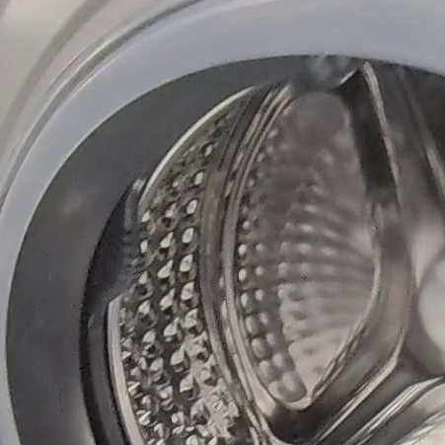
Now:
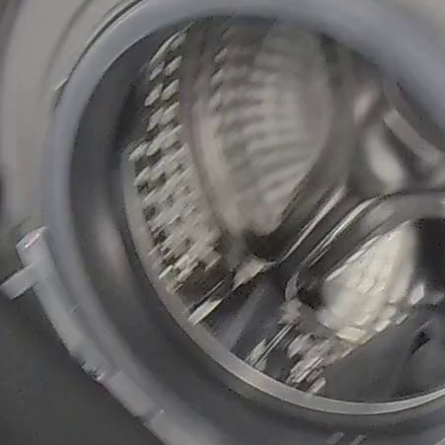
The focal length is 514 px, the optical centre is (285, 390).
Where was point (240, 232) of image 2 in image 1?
[262, 407]
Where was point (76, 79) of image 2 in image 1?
[16, 185]
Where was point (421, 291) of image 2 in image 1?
out of view
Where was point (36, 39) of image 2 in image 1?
out of view
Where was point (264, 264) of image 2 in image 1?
out of view
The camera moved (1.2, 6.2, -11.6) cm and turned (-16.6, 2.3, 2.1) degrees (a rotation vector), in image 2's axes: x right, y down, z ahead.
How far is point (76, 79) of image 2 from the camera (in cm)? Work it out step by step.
In image 1: (16, 185)
Lens distortion: too large to triangulate
Depth ≈ 24.4 cm
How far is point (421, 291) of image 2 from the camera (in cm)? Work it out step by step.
In image 1: out of view, so can't triangulate
Depth ≈ 58.3 cm
